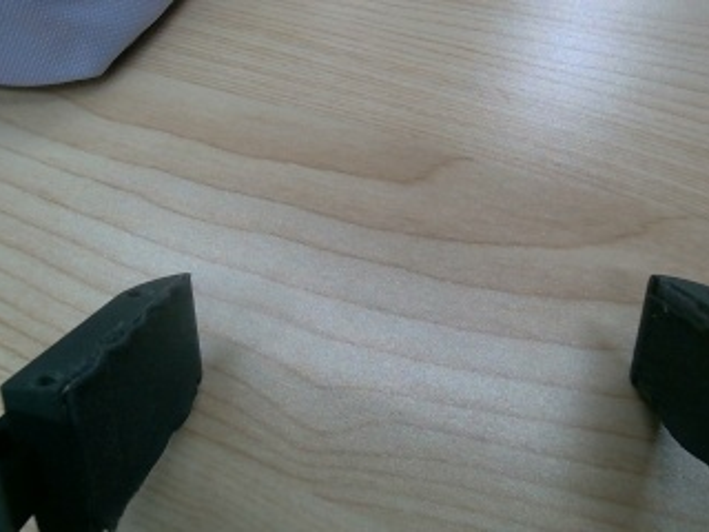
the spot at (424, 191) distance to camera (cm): 12
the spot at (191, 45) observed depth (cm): 15
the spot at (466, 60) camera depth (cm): 14
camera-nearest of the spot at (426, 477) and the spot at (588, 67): spot at (426, 477)
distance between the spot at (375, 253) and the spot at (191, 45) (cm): 9
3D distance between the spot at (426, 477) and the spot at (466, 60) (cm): 11
